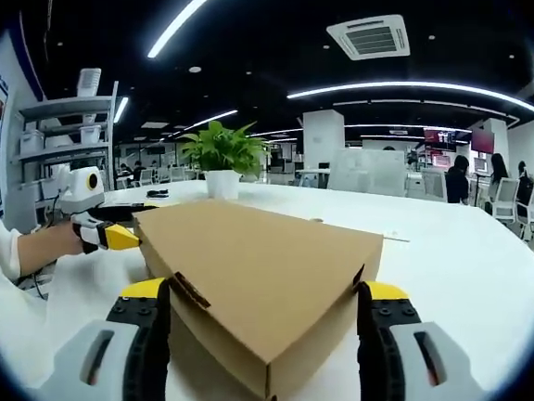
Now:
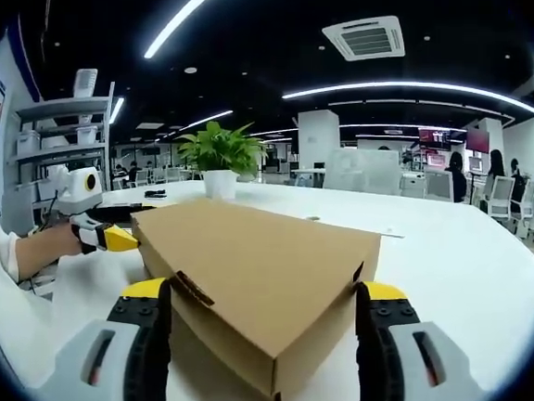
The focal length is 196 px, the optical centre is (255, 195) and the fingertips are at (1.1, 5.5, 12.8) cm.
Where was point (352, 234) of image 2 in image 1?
[355, 235]
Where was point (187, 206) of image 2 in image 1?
[189, 206]
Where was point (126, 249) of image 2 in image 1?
[127, 247]
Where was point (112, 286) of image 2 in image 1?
[113, 285]
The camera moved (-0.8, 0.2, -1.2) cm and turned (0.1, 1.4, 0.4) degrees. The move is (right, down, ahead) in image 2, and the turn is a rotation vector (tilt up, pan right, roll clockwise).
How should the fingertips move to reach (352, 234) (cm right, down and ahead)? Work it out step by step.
In image 1: (355, 235)
Lens distortion: too large to triangulate
Depth ≈ 15.8 cm
Right of the camera ≈ 8.7 cm
Down from the camera ≈ 3.5 cm
Offset = (right, down, depth) - fingertips = (8.7, 3.5, 15.8) - (1.1, 5.5, 12.8) = (7.6, -2.0, 3.0) cm
Would the fingertips close on that exact spot? no
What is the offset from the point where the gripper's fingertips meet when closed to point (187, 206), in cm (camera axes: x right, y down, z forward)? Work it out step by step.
In image 1: (189, 206)
Lens distortion: small
With the camera's turn undone = (189, 206) rotated by (-0.1, -1.4, -0.4) degrees = (184, 207)
Parallax in x = 184 - 187 = -3 px, too small to triangulate
Depth ≈ 28.4 cm
Right of the camera ≈ -10.4 cm
Down from the camera ≈ 1.7 cm
Offset = (right, down, depth) - fingertips = (-10.4, 1.7, 28.4) - (1.1, 5.5, 12.8) = (-11.5, -3.8, 15.6) cm
Would the fingertips close on that exact spot? no
